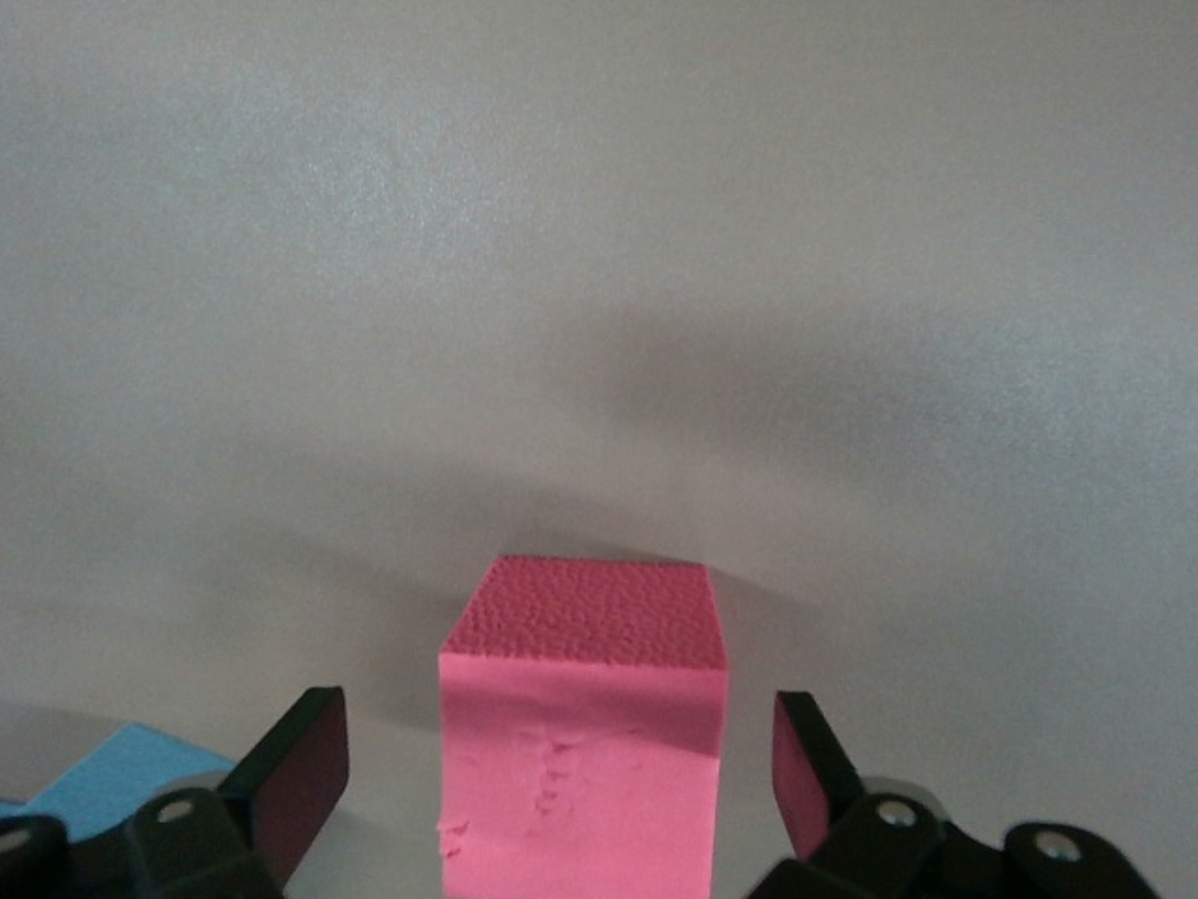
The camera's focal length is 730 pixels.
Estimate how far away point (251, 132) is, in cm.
18.7
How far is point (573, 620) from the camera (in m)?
0.167
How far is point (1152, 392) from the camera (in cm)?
18.7
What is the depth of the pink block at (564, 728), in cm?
15.1
